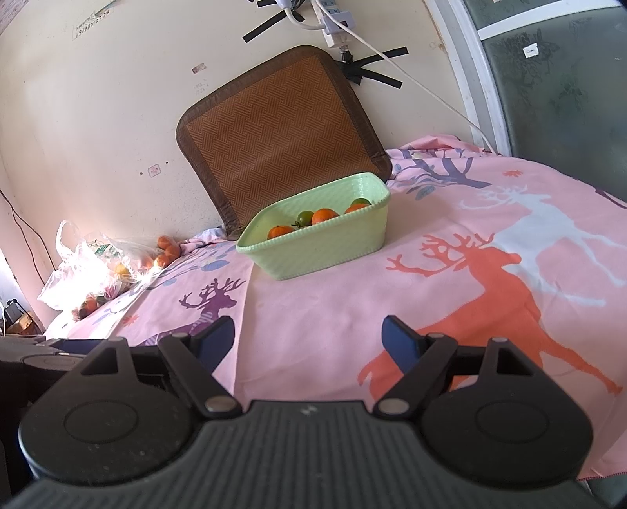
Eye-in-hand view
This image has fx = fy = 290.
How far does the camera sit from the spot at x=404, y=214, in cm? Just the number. 33.8
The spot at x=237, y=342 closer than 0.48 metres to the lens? Yes.
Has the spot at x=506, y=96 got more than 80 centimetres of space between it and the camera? No.
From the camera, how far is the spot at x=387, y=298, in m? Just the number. 0.220
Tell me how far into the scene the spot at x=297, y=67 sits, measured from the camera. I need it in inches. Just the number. 19.9
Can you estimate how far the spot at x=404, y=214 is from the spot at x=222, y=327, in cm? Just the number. 27.6
